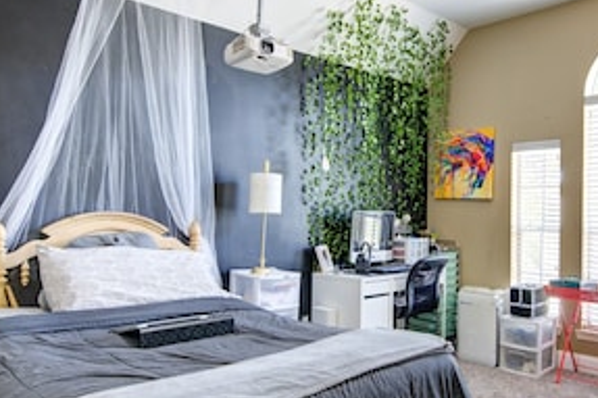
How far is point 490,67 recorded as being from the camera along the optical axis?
15.2 ft

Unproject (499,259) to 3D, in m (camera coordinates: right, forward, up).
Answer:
(1.80, 4.56, -0.54)

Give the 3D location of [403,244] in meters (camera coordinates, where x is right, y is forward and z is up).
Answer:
(0.94, 4.60, -0.40)

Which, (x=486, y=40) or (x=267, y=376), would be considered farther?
(x=486, y=40)

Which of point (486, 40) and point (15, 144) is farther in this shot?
point (486, 40)

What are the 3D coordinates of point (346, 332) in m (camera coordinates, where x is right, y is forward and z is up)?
(0.22, 2.22, -0.56)

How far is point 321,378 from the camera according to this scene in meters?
1.66

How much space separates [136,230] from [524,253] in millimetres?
3080

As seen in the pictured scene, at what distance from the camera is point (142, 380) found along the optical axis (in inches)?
71.5

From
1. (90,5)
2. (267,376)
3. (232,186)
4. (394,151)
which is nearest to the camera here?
(267,376)

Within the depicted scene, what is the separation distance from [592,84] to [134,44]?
3282 mm

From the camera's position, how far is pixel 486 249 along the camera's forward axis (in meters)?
4.66

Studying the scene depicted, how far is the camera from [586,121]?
12.9 ft

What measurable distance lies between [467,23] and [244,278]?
9.85 ft

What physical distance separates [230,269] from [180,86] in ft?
4.53

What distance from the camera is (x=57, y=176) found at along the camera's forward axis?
315 cm

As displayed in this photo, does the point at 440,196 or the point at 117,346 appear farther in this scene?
the point at 440,196

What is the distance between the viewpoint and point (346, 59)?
14.6 ft

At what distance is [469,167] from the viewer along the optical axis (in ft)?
15.7

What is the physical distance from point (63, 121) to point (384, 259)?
264 centimetres

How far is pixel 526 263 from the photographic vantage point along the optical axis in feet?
14.3

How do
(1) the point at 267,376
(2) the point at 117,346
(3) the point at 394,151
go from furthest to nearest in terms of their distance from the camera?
(3) the point at 394,151 → (2) the point at 117,346 → (1) the point at 267,376

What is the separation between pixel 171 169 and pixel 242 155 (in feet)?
2.70
